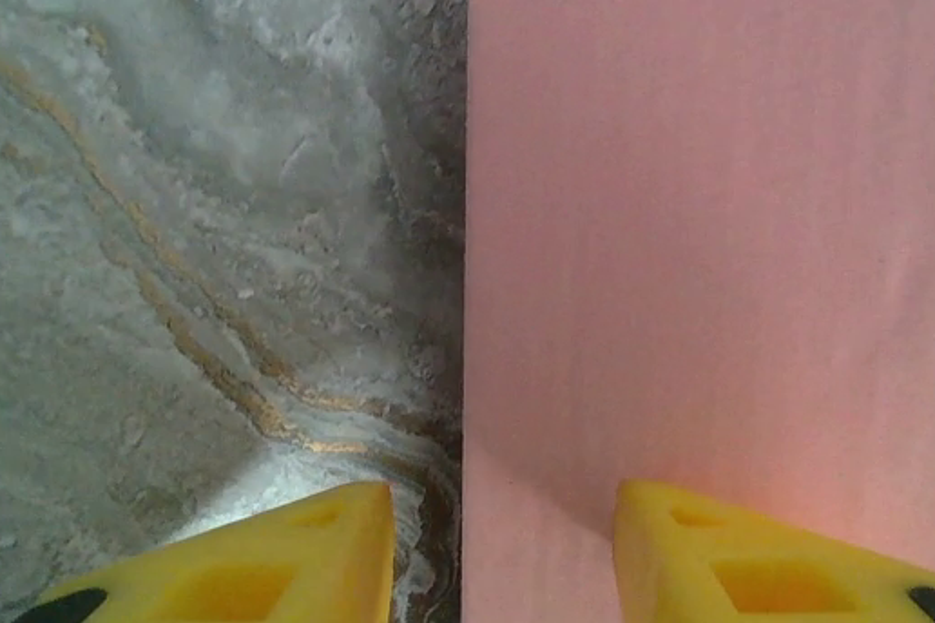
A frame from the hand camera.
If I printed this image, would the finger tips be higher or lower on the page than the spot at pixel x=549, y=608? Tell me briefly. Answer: In the image, the finger tips appear higher than the spot at pixel x=549, y=608.
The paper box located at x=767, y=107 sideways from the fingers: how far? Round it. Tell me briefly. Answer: About 1 inch to the right.
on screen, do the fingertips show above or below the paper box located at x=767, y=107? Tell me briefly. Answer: The fingertips appear below the paper box located at x=767, y=107 in the image.
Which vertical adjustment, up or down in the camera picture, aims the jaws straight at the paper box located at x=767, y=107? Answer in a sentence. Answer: The answer is up.
